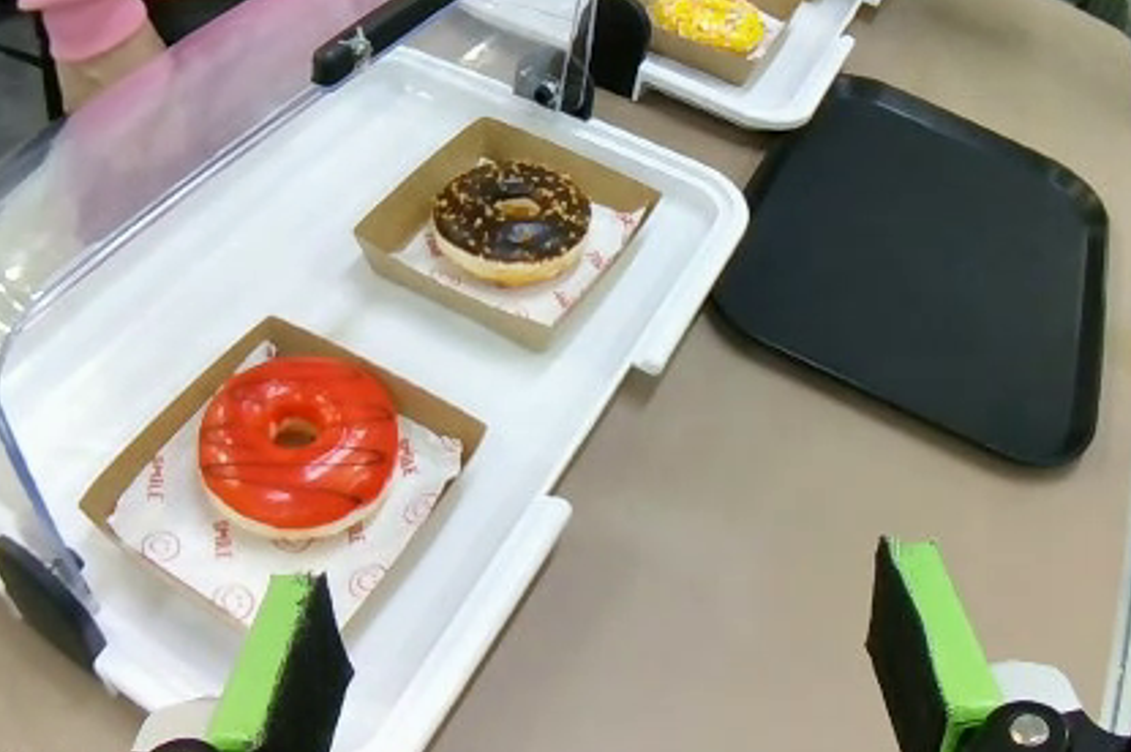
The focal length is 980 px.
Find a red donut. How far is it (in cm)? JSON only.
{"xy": [298, 434], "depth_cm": 43.1}
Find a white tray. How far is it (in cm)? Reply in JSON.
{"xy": [257, 243], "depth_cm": 55.6}
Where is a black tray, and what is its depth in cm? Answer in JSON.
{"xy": [922, 257], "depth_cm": 63.4}
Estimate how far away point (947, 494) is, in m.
0.501
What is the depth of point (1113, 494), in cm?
51.5
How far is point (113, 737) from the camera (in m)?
0.355
